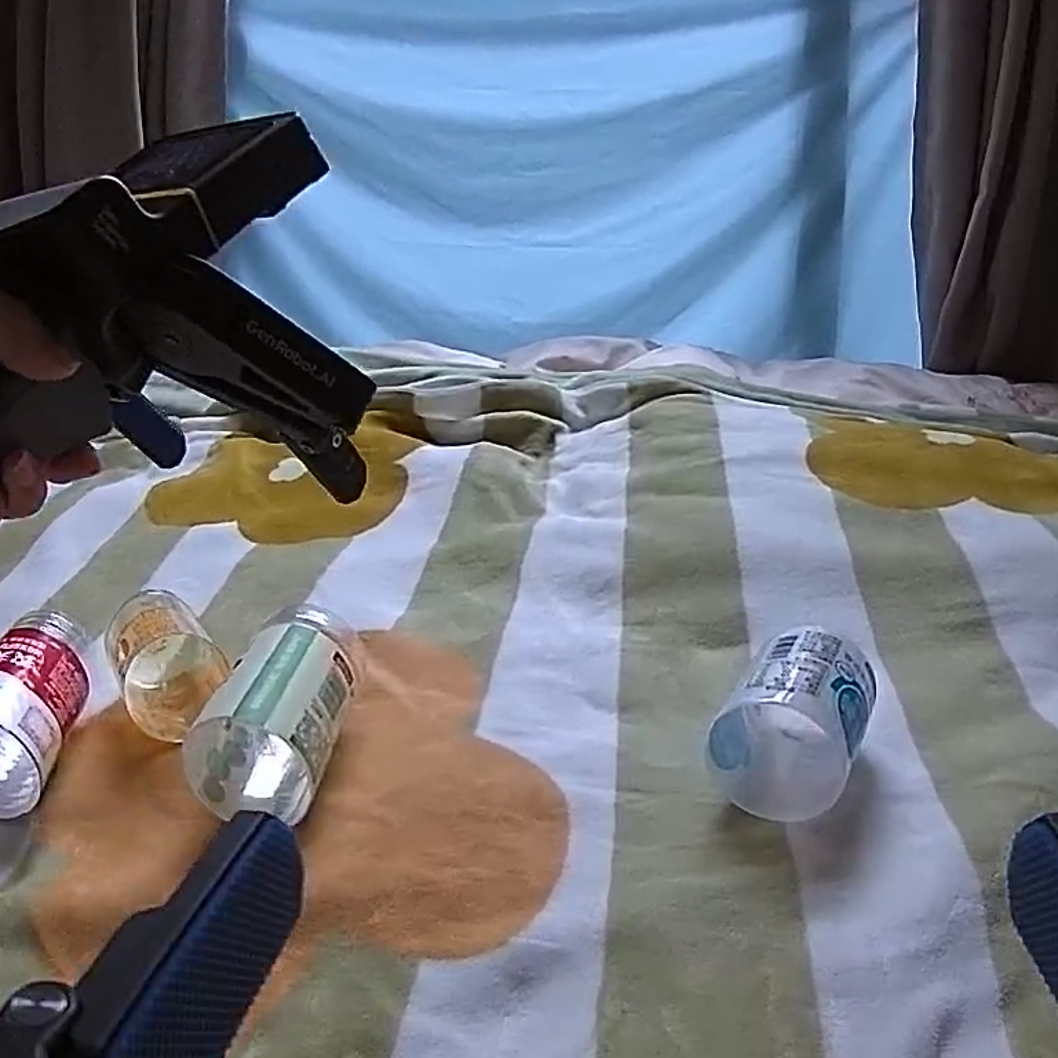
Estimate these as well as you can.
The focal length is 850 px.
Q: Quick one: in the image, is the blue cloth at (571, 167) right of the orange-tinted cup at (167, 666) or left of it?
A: right
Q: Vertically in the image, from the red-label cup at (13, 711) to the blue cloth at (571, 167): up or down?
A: up
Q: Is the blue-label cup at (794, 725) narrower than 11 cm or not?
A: yep
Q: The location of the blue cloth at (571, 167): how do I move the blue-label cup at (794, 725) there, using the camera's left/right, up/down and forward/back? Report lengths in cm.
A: left: 16.6 cm; up: 64.5 cm; forward: 77.1 cm
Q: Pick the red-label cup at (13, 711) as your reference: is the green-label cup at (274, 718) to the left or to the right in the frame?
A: right
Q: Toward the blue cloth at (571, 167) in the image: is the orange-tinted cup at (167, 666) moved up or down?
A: up
